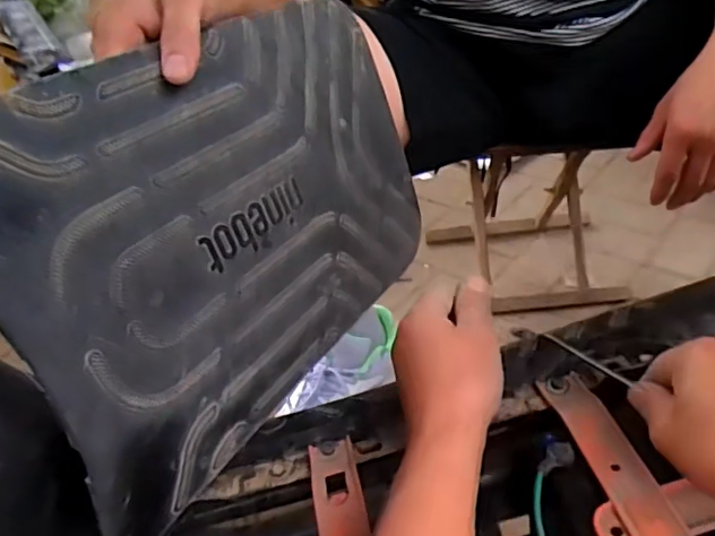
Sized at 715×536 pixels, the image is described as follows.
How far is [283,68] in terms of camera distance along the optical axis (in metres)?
0.507

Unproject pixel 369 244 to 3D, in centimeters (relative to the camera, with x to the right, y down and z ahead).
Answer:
(1.2, -2.1, 58.5)

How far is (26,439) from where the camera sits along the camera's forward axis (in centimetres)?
35.7

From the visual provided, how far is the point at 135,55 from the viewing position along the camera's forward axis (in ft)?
1.352

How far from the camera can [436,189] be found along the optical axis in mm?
1382

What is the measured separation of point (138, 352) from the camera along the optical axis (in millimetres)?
387

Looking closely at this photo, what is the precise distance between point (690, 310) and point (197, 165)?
1.183ft

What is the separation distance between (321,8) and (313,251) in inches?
8.27

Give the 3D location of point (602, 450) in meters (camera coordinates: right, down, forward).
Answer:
(0.161, 0.120, 0.412)

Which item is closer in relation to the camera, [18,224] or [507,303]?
[18,224]

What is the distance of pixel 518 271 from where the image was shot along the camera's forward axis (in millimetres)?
1104

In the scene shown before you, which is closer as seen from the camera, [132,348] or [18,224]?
[18,224]

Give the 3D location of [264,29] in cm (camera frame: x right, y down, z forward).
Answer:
(-7.1, -18.3, 50.0)

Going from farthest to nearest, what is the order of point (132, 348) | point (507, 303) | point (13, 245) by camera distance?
1. point (507, 303)
2. point (132, 348)
3. point (13, 245)

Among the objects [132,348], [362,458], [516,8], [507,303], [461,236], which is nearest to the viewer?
[132,348]

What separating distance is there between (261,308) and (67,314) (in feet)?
0.475

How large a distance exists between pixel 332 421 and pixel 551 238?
0.859 metres

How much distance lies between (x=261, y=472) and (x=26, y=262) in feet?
0.741

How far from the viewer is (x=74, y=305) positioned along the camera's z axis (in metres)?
0.360

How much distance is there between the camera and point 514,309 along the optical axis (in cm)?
103.3

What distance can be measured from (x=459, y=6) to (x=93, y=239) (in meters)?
0.563

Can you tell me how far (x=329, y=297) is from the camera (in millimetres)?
538

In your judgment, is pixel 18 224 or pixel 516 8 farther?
pixel 516 8
